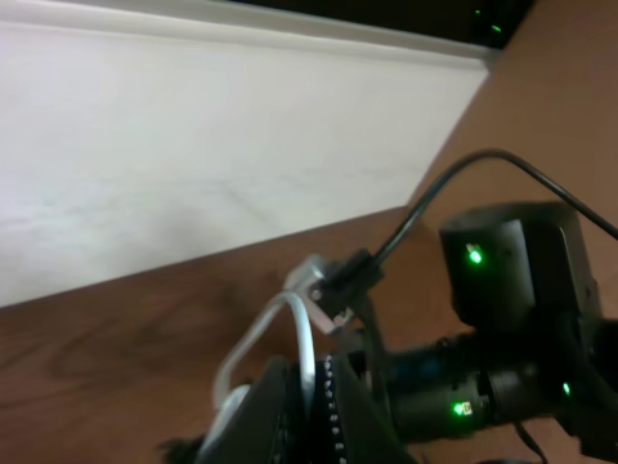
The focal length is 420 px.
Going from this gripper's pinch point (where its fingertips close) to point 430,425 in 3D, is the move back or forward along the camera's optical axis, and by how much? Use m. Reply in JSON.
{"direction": "forward", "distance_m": 0.137}

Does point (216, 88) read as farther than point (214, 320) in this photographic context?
No

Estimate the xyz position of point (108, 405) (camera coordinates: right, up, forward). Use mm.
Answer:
(-231, -200, 478)

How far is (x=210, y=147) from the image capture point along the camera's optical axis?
21.25 inches

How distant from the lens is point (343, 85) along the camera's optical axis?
608 millimetres

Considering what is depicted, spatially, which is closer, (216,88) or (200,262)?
(216,88)

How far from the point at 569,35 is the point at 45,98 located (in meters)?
0.797

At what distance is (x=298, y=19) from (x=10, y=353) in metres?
0.533

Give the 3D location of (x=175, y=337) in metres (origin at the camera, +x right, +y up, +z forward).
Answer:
(-0.182, -0.143, 0.570)

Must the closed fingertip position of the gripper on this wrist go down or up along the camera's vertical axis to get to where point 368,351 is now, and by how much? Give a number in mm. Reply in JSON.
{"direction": "down", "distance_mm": 38}

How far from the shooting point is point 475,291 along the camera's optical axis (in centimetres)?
22.6

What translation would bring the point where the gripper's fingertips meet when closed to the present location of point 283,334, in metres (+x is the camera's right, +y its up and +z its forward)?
(-0.037, -0.122, 0.542)

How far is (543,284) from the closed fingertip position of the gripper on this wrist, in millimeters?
169

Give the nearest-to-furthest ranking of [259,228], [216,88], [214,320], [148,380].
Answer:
[216,88], [148,380], [214,320], [259,228]

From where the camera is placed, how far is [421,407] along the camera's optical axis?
9.13 inches

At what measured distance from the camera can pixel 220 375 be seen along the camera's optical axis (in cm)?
53.5

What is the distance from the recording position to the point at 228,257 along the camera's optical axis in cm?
71.1

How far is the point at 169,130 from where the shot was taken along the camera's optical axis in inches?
19.03

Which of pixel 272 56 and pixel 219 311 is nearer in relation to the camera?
pixel 272 56

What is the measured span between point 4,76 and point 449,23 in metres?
0.733

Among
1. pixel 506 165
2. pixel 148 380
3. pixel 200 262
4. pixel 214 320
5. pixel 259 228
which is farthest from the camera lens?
pixel 506 165

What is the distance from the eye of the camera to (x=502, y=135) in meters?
0.832

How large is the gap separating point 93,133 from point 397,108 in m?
0.497

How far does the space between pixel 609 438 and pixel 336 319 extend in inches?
5.43

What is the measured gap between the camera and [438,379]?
23.6cm

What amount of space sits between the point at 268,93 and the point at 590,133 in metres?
0.569

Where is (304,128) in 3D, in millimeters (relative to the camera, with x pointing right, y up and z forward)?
(-7, 154, 623)
